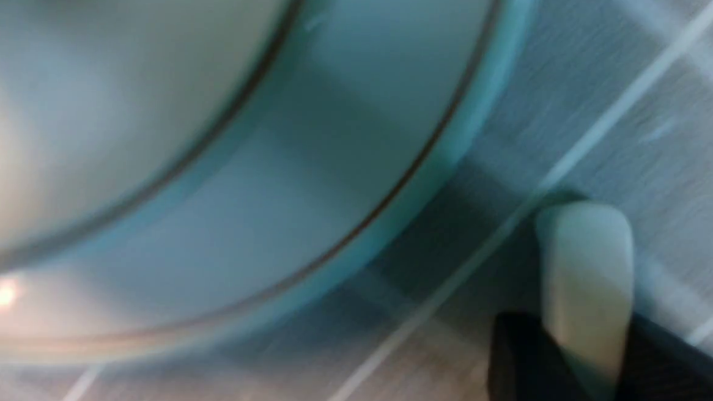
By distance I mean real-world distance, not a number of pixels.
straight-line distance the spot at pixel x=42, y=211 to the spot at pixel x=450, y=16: 3 inches
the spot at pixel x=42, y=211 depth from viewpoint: 4 inches
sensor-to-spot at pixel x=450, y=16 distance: 4 inches
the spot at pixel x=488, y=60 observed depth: 4 inches
